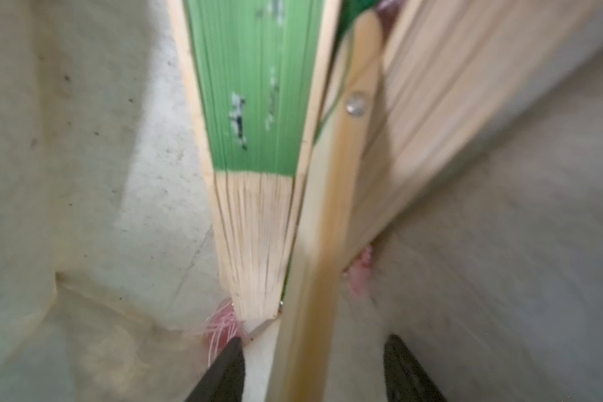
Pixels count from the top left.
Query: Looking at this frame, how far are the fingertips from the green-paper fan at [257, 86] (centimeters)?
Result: 8.0
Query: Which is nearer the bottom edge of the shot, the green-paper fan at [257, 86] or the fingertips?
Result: the fingertips
